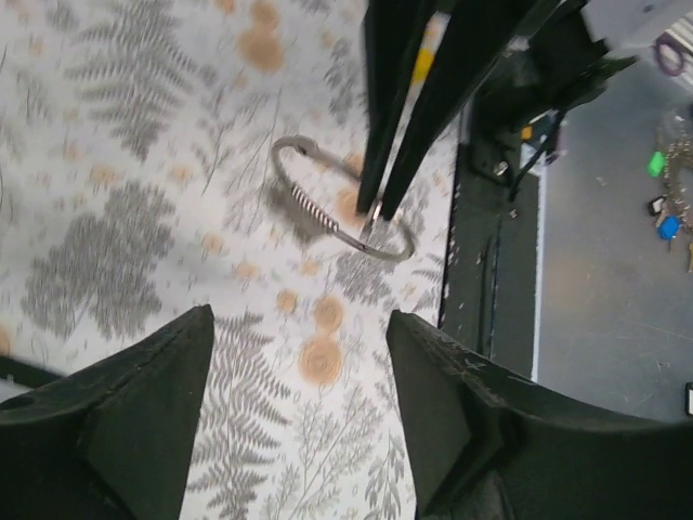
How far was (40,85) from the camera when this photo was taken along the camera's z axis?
1.080ft

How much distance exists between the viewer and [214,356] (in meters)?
0.346

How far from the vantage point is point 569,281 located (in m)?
0.562

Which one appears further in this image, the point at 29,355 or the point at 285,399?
the point at 285,399

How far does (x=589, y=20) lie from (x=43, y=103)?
464 millimetres

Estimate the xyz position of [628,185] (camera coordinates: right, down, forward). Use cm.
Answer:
(38.6, -10.2, 67.1)

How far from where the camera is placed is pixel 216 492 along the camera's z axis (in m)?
0.324

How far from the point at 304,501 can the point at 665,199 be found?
25.99 inches

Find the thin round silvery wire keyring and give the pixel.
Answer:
(314,209)

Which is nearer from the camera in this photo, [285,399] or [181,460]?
[181,460]

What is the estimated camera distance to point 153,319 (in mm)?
331

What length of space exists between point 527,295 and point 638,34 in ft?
0.846

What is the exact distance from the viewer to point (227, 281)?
0.365 meters

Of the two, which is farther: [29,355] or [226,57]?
[226,57]

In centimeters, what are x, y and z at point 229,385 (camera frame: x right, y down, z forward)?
(-9.0, 9.5, 34.6)

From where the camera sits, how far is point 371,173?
0.156 metres

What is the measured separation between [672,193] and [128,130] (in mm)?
741

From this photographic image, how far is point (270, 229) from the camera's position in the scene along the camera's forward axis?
39.4 cm
